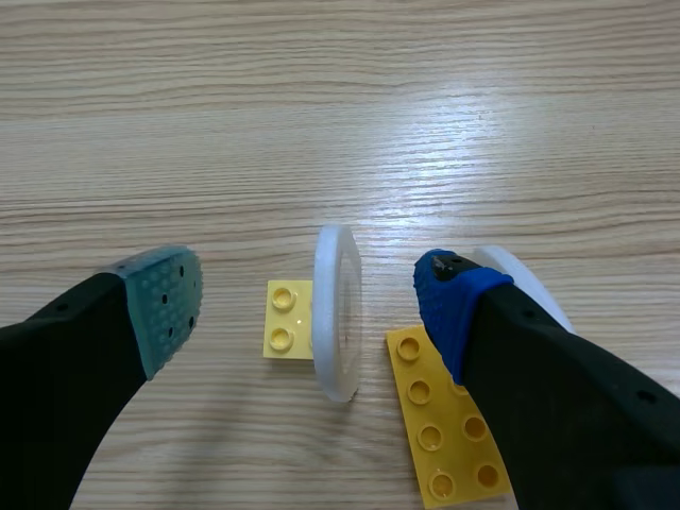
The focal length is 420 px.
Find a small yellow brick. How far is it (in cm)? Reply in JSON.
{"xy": [282, 320], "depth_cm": 17.5}
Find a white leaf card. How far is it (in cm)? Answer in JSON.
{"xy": [338, 310], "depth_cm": 12.0}
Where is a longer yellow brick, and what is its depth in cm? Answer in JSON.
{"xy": [446, 430], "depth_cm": 15.9}
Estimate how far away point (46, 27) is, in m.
0.25
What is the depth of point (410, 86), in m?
0.23
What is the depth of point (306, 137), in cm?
22.0
